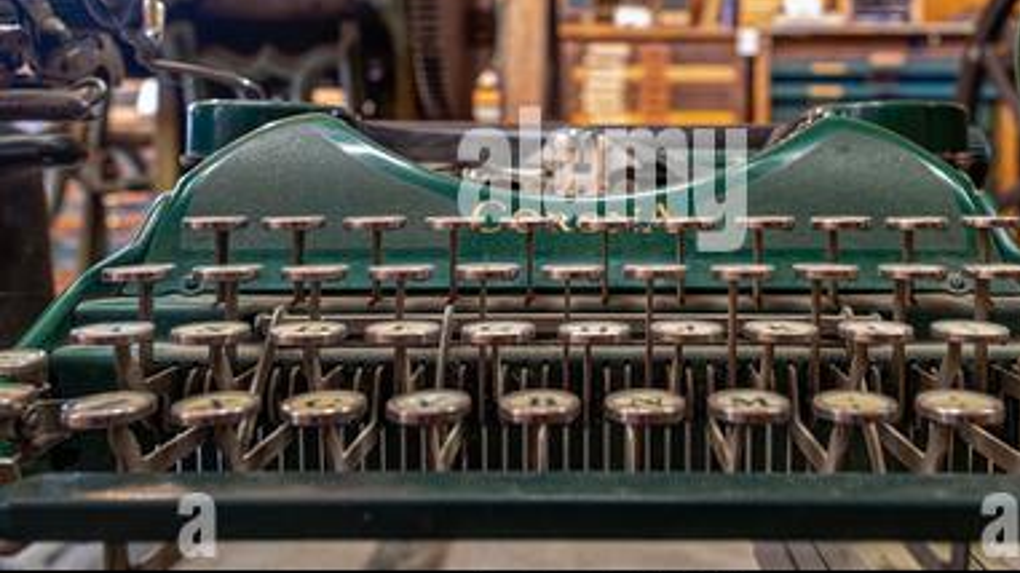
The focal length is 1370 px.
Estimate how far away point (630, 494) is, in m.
0.188
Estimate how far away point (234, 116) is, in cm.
29.2
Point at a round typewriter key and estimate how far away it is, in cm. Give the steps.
Position in the image: (108, 411)
Edges: (62, 419), (156, 402)
Span in pixels = √((156 - 62)² + (419 - 402)²) = 96 px
Real span ≈ 1.4 cm
Distance from the camera = focal length × real span / span in pixels = 1370 × 1.4 / 96 = 20.0 cm
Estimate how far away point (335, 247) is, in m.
0.266
